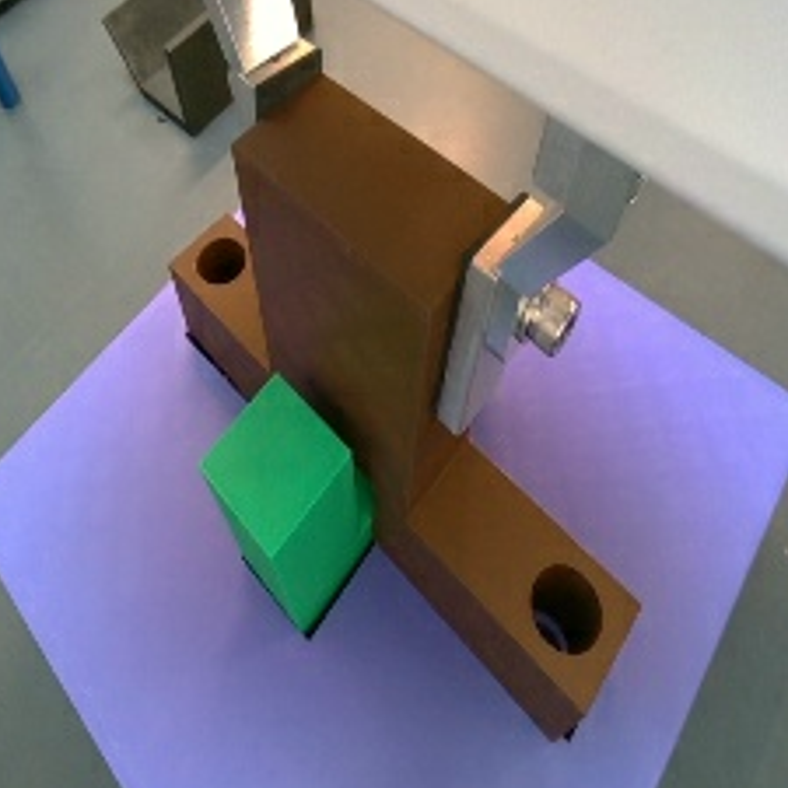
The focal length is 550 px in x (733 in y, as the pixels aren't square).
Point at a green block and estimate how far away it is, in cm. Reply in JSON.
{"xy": [295, 499], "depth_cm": 14.2}
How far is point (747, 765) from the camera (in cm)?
20.2
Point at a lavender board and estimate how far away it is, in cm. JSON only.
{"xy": [656, 450], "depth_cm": 19.7}
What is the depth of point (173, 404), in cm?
22.4
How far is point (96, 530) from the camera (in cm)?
20.4
